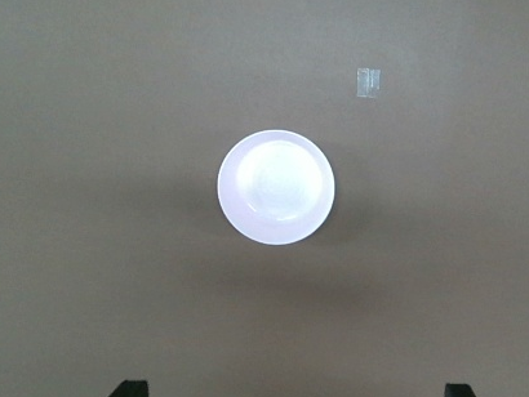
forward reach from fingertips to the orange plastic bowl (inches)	Orange plastic bowl not visible.
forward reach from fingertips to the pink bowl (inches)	16.2
